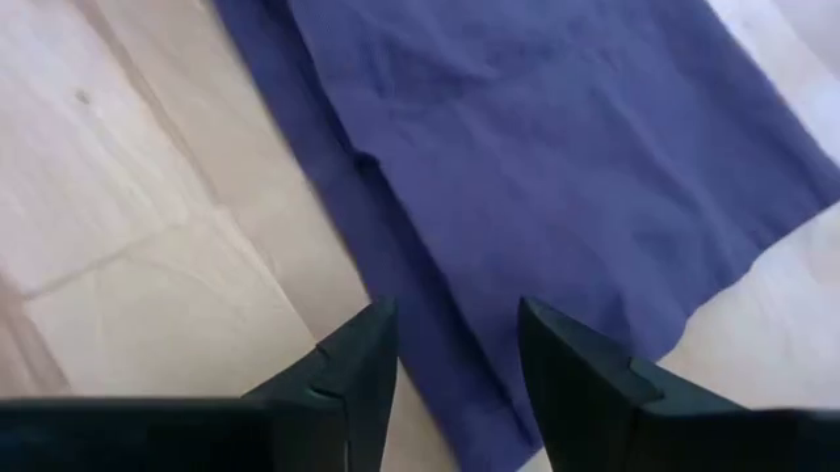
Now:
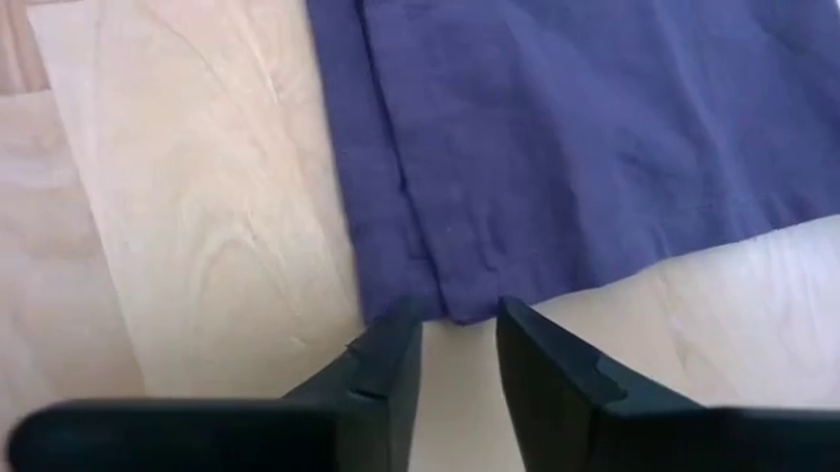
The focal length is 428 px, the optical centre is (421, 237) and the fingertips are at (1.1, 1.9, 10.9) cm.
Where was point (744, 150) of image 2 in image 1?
[718, 196]
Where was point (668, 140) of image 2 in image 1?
[663, 208]
